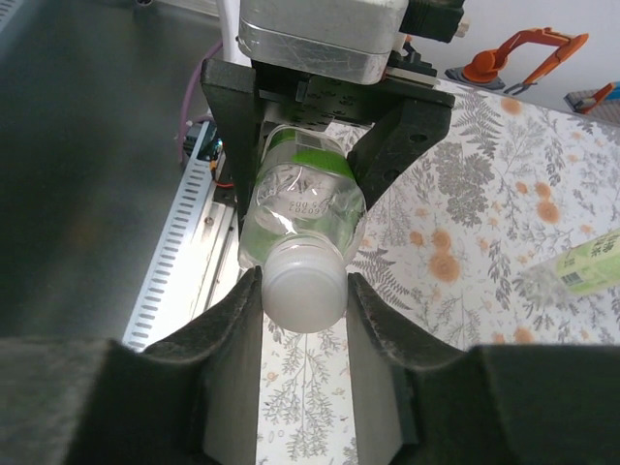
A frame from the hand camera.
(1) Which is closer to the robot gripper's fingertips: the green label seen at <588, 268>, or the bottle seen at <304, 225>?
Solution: The bottle
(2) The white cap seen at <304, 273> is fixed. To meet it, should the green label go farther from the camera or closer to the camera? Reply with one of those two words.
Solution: Closer
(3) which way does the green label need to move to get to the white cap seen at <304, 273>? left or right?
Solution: Left
